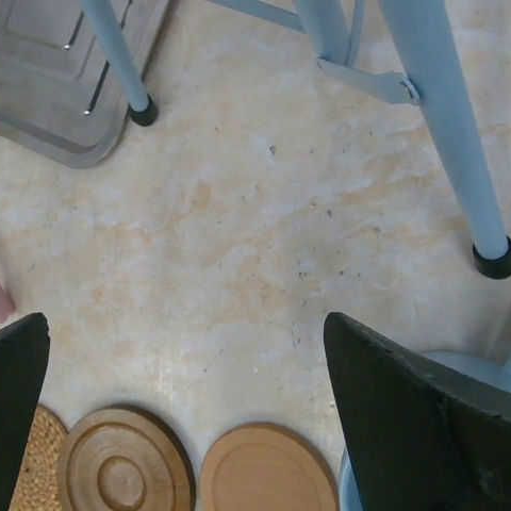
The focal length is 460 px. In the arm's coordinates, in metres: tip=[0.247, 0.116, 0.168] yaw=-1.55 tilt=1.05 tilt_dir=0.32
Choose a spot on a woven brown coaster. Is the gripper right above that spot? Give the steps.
Woven brown coaster: pixel (43, 492)
Spot straight below the gripper: (303, 317)
Offset right in the image ~ -0.213 m
Offset up in the image ~ -0.142 m
Image right, in the arm's axes = (cos(yaw), sin(yaw)) = (cos(-1.55), sin(-1.55)) = (0.021, -1.000)
Image up, in the arm's axes = (-sin(yaw), cos(yaw)) = (1.000, 0.021)
Move = offset right * image right + offset up * image up = -0.213 * (0.021, -1.000) + (-0.142) * (1.000, 0.021) = (-0.146, 0.210) m
Goal = tip + move = (0.247, 0.116) + (-0.146, 0.210) = (0.101, 0.326) m
Distance to move = sqrt((-0.146)**2 + 0.210**2) = 0.256 m
Lined up (within 0.02 m)? 0.256 >= 0.02, so no
